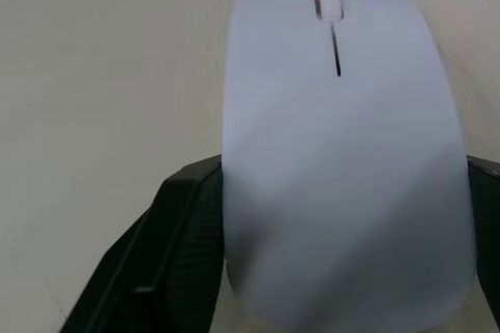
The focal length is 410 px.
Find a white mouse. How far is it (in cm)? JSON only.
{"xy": [350, 239], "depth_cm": 8.0}
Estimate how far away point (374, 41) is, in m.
0.10
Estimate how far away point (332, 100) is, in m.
0.09
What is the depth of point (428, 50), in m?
0.10
